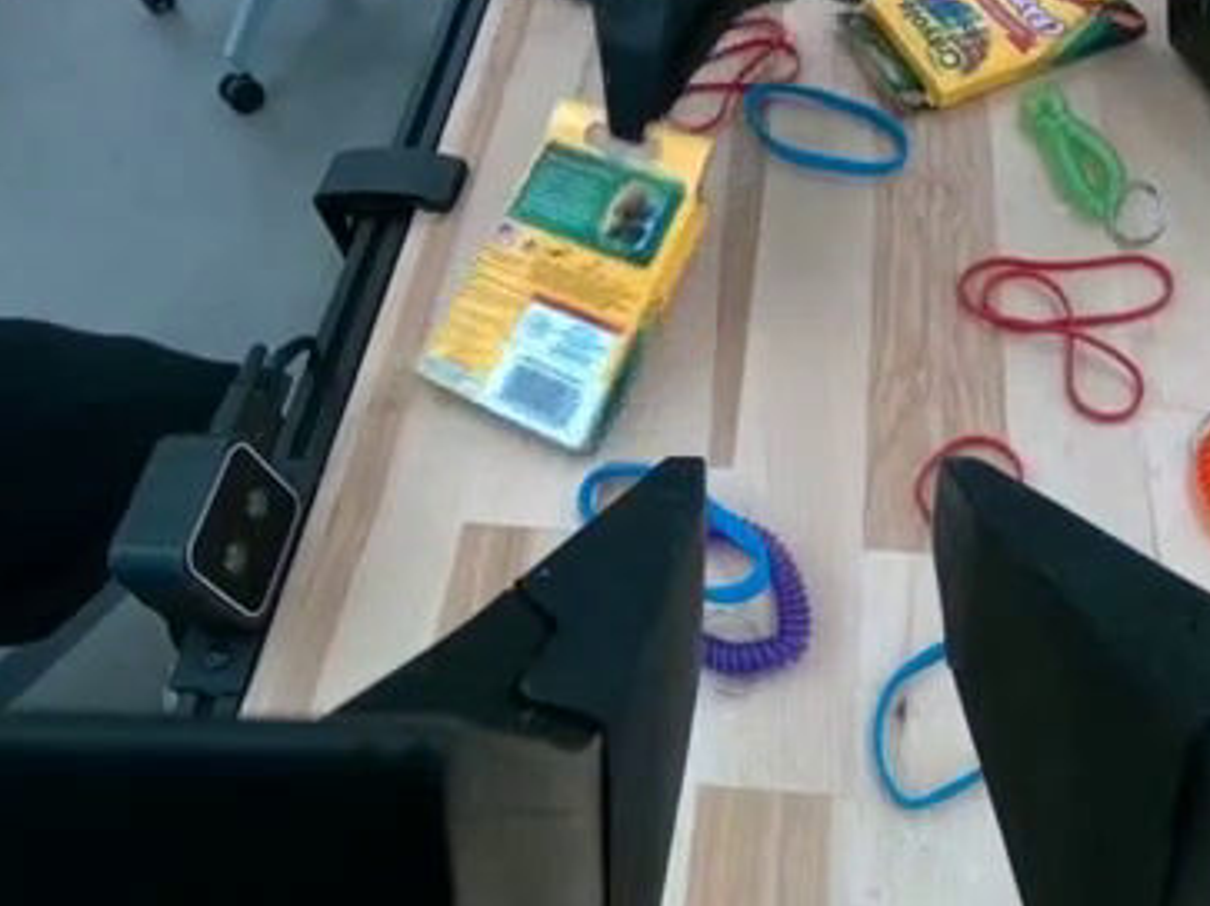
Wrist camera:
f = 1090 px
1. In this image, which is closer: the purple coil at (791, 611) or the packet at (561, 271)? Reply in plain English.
The nearer to the camera, of the purple coil at (791, 611) and the packet at (561, 271), is the purple coil.
